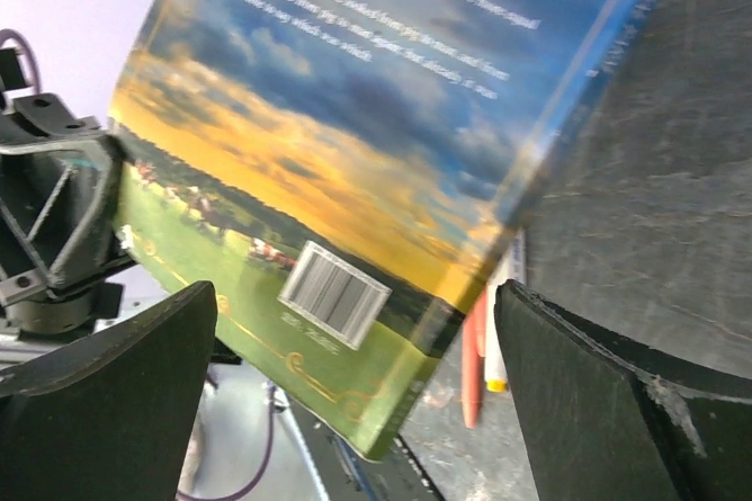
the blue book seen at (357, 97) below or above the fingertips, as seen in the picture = above
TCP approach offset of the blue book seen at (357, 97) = 2 in
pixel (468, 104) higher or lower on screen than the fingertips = higher
